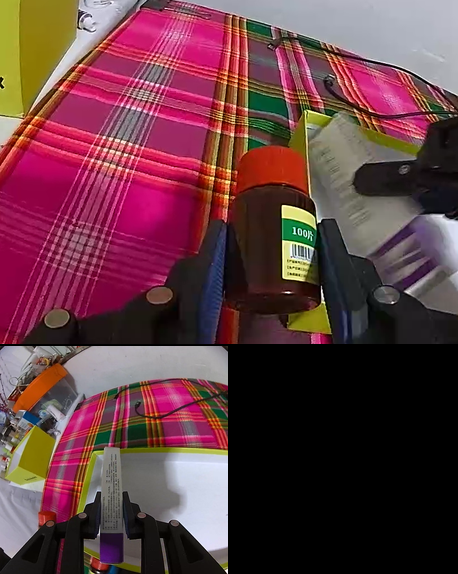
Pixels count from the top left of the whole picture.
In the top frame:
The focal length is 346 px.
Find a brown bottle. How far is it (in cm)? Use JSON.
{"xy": [274, 239], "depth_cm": 10.1}
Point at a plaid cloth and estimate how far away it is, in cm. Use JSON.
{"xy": [119, 137], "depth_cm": 21.4}
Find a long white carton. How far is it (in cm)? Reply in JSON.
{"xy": [347, 188], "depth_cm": 19.5}
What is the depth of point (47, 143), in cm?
18.6
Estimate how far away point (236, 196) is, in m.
0.119
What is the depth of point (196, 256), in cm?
9.7
